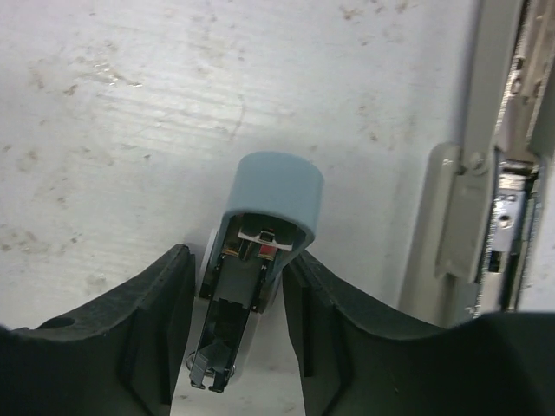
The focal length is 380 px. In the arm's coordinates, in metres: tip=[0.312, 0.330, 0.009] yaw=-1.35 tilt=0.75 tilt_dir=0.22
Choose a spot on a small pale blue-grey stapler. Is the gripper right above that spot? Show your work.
Small pale blue-grey stapler: pixel (276, 195)
Where the gripper would land: (238, 253)
Offset right in the picture ≈ 0.010 m
Offset up in the picture ≈ 0.027 m
Picture right, in the arm's axes = (cos(yaw), sin(yaw)) = (cos(-1.35), sin(-1.35)) = (0.219, -0.976)
Picture up, in the arm's axes = (-sin(yaw), cos(yaw)) = (0.976, 0.219)
Move = offset right × picture right + offset up × picture up = 0.010 × (0.219, -0.976) + 0.027 × (0.976, 0.219) = (0.029, -0.004) m
Target = tip + move = (0.312, 0.330) + (0.029, -0.004) = (0.341, 0.326) m
Distance to move = √(0.029² + (-0.004)²) = 0.029 m
Lined up (within 0.02 m)? 0.029 ≥ 0.02, so no
